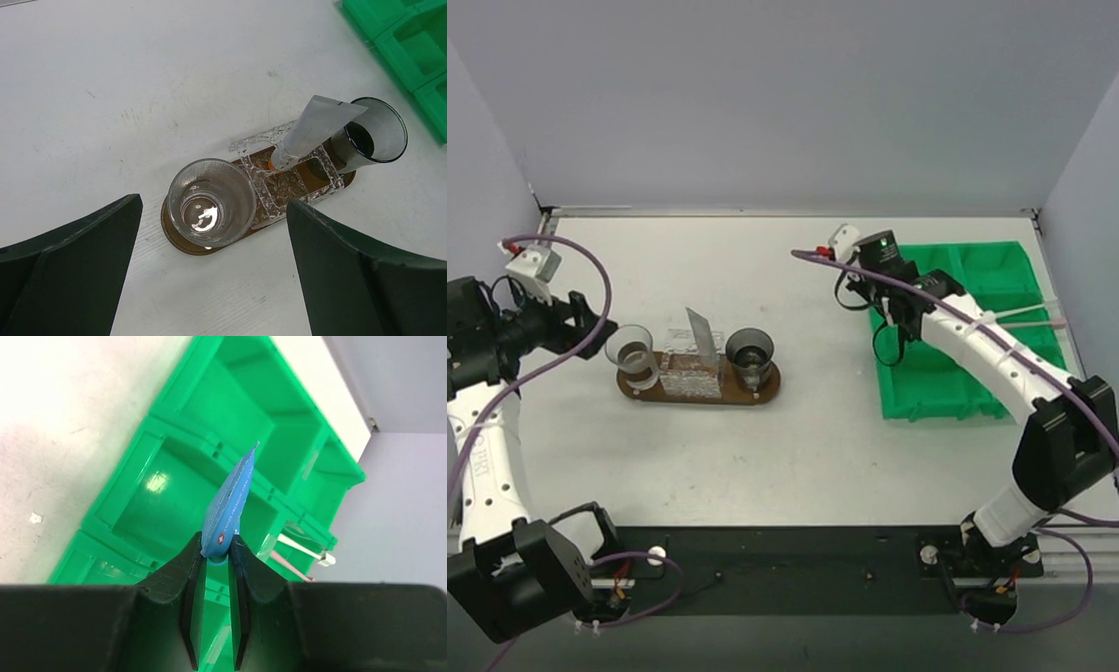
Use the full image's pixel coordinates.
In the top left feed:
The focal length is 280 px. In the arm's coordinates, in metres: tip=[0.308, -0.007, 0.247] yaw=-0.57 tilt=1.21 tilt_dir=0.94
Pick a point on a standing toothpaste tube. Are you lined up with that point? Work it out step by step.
Standing toothpaste tube: at (311, 129)
Spot straight below the gripper: (192, 233)
Error right in the picture ≈ 0.107 m
Error up in the picture ≈ 0.095 m
Picture right, in the arm's axes = (cos(yaw), sin(yaw)) = (cos(-0.57), sin(-0.57)) = (0.842, -0.540)
Picture up, in the arm's axes = (-sin(yaw), cos(yaw)) = (0.540, 0.842)
Move = error right × picture right + error up × picture up = 0.107 × (0.842, -0.540) + 0.095 × (0.540, 0.842) = (0.141, 0.022) m
Goal = tip + move = (0.308, -0.007) + (0.141, 0.022) = (0.449, 0.015) m
Distance to move = √(0.141² + 0.022²) = 0.143 m
Lined up (within 0.02 m)? 0.143 ≥ 0.02, so no
